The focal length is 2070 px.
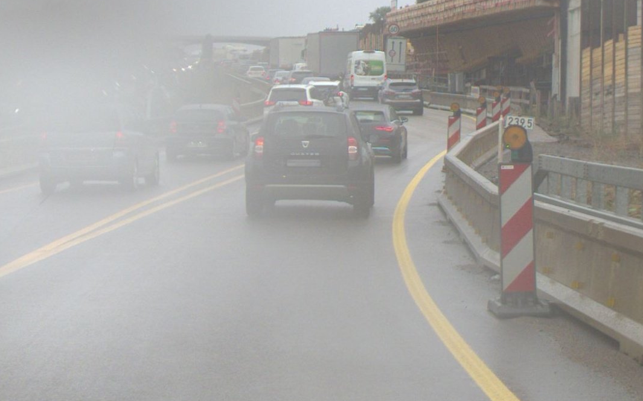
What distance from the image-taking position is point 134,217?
2937 centimetres

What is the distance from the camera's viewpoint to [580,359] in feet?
45.1

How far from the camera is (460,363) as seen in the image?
1649 centimetres

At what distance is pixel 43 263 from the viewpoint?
21429 mm

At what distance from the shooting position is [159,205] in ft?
107

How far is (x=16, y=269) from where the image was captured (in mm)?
20373

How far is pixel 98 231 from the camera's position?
2645 cm
